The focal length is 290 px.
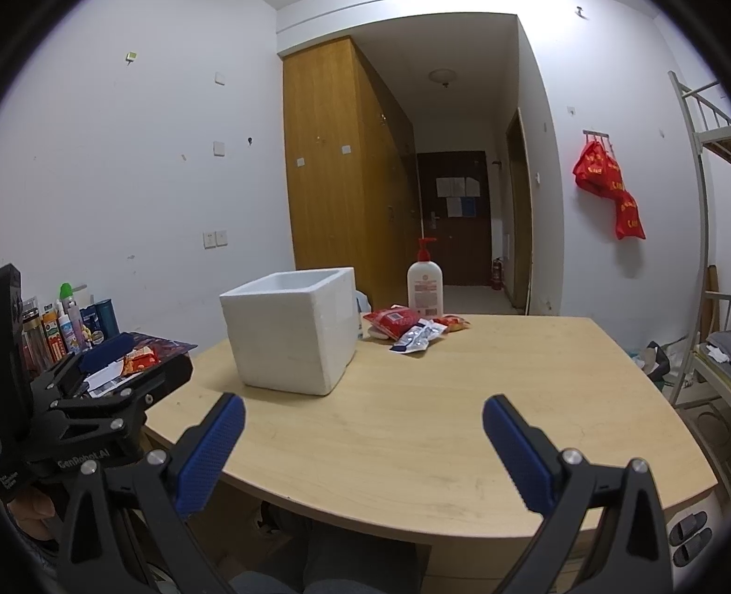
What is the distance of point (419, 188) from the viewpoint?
159.98 inches

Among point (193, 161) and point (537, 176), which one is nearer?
point (193, 161)

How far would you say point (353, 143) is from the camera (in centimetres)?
175.1

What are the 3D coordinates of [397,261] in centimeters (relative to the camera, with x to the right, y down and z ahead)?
(30.8, -34.0, 271.9)

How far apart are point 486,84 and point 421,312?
307.9 centimetres

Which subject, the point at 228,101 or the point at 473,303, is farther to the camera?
the point at 473,303

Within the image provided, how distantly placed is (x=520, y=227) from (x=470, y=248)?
1330 millimetres

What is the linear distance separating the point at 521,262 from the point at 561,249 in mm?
1472

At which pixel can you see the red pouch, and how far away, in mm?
(394, 321), 574 mm

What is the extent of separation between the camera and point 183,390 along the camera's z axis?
0.430 metres

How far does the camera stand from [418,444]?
29.0 cm

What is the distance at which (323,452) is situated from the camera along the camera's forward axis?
11.34 inches

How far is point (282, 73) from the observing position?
1745 millimetres

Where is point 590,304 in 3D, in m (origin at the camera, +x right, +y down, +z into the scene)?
(1.417, 0.026, 1.392)

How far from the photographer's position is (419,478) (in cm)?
24.0

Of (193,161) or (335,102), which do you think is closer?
(193,161)

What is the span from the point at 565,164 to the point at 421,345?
1579mm

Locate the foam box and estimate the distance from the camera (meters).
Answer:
[293,330], 0.385 meters

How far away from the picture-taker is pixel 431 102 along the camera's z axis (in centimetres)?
296.9
